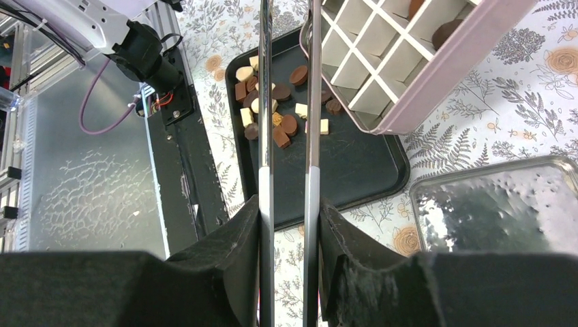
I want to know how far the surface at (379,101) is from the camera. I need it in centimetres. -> ~30.7 centimetres
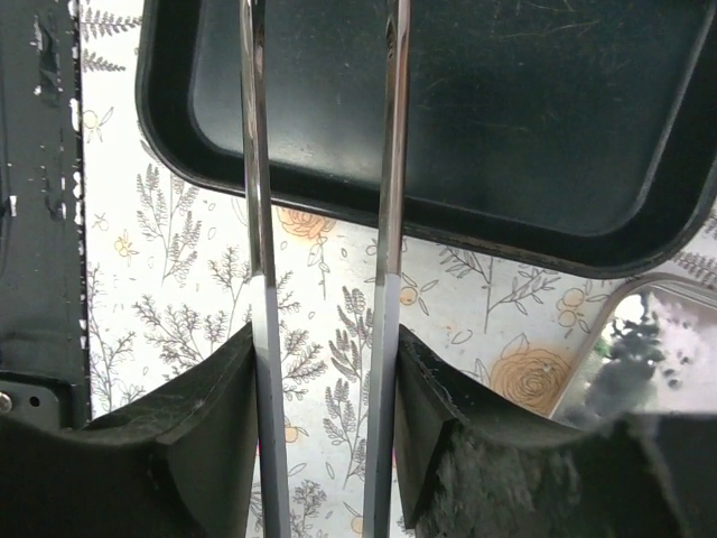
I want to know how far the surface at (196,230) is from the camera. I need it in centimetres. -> ~23.9 centimetres
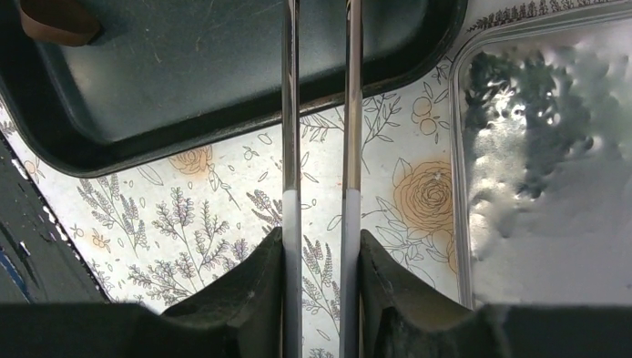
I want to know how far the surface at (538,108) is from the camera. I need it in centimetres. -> ~18.2 centimetres
